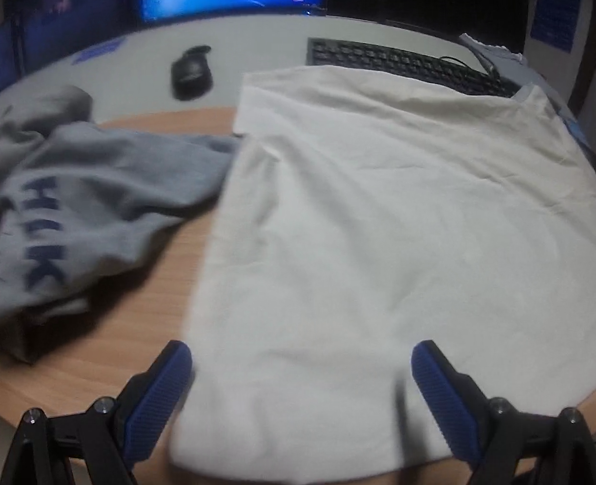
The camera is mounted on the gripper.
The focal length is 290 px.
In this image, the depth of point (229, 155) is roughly 223 mm.
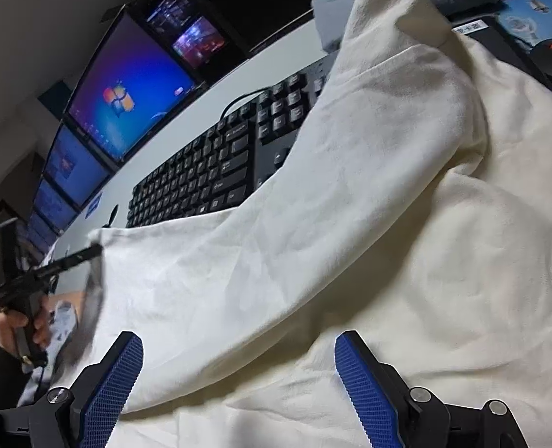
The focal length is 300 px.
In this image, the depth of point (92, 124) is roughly 792 mm.
